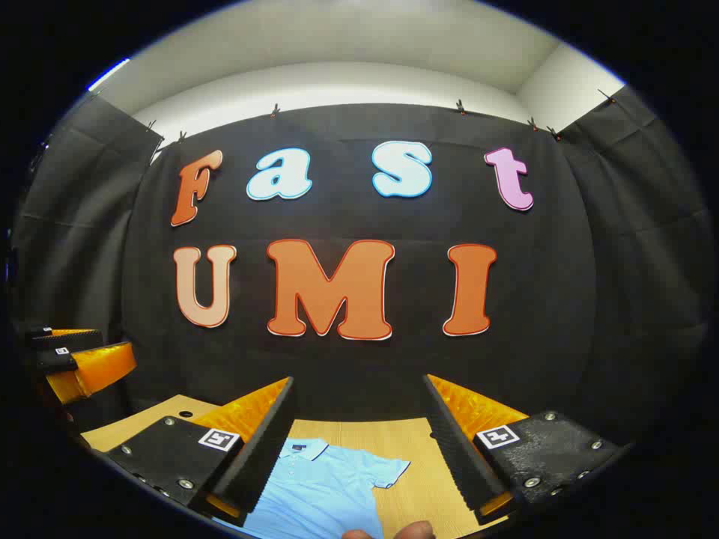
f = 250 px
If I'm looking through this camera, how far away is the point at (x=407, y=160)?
74.6 cm

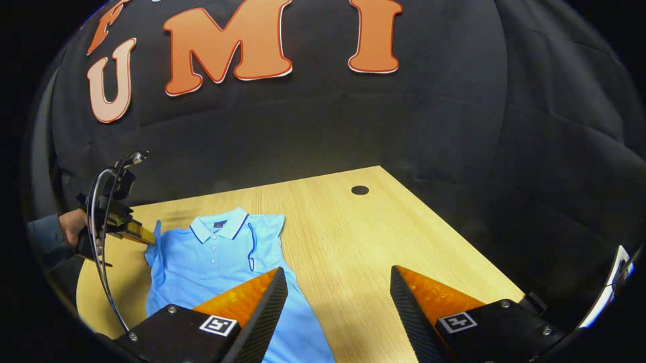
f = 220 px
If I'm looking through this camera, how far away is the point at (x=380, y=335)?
22.3 cm

